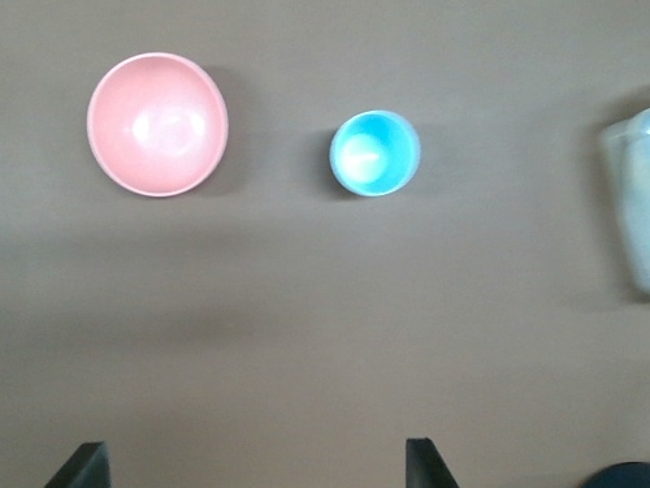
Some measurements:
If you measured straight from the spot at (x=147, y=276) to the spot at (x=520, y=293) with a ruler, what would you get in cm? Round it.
approximately 42cm
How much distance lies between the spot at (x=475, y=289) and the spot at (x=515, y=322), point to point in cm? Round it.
approximately 6cm
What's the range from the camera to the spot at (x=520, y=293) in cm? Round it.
approximately 57cm
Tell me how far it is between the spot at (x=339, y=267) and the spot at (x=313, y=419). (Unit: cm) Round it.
approximately 18cm
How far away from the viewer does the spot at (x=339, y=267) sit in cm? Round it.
approximately 56cm
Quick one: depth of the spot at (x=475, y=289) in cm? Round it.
approximately 57cm
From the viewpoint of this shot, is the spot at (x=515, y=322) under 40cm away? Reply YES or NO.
NO
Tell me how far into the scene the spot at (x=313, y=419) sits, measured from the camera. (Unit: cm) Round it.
approximately 58cm
